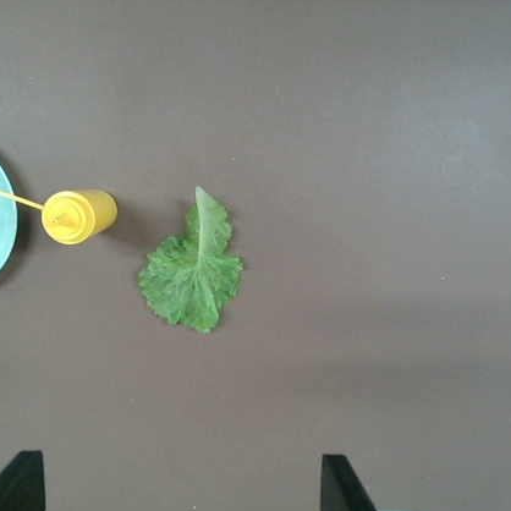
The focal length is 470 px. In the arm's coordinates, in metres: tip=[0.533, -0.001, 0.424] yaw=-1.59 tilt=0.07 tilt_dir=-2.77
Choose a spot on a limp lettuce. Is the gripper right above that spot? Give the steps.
Limp lettuce: pixel (193, 268)
Where the gripper would land: (196, 281)
Error right in the image ≈ -0.002 m
Error up in the image ≈ 0.016 m
Image right, in the arm's axes = (cos(yaw), sin(yaw)) = (cos(-1.59), sin(-1.59)) = (-0.019, -1.000)
Image up, in the arm's axes = (-sin(yaw), cos(yaw)) = (1.000, -0.019)
Move = error right * image right + error up * image up = -0.002 * (-0.019, -1.000) + 0.016 * (1.000, -0.019) = (0.016, 0.002) m
New position = tip + move = (0.533, -0.001) + (0.016, 0.002) = (0.549, 0.001) m
Length of the move = sqrt(0.016^2 + 0.002^2) = 0.016 m
Lined up (within 0.02 m)? 0.016 < 0.02, so yes
